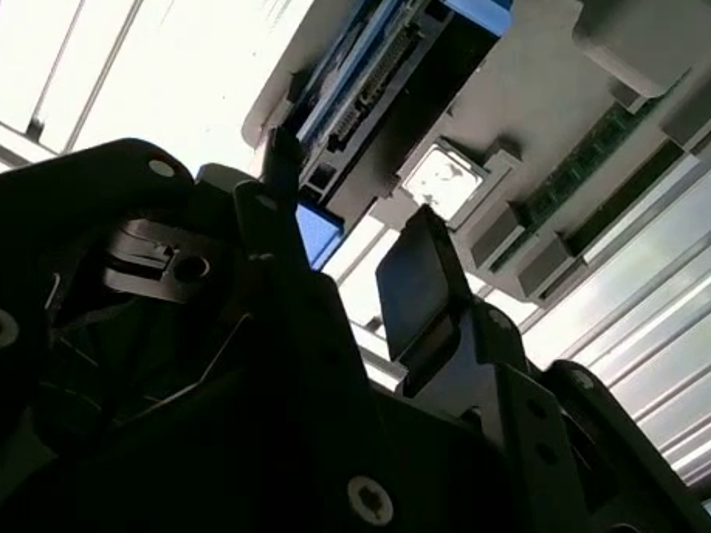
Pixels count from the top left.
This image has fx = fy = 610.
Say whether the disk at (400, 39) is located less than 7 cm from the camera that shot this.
nope
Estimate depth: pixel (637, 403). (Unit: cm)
approx. 44.8 cm
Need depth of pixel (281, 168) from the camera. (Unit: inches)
approx. 5.3 in
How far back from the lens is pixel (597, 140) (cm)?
approx. 32.0 cm
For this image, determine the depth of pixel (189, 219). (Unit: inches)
approx. 4.2 in
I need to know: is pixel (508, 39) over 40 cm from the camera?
nope
